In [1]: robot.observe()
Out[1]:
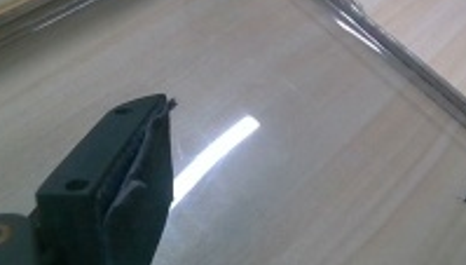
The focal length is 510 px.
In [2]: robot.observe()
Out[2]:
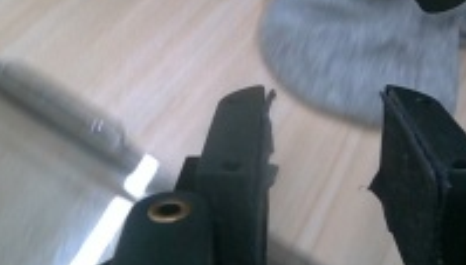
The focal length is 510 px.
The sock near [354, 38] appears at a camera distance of 6 in.
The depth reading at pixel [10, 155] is 6 in.
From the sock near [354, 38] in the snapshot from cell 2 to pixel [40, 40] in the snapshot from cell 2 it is 4 in.
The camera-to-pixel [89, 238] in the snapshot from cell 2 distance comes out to 5 in.
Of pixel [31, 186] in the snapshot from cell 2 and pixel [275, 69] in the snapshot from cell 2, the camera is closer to pixel [31, 186] in the snapshot from cell 2.
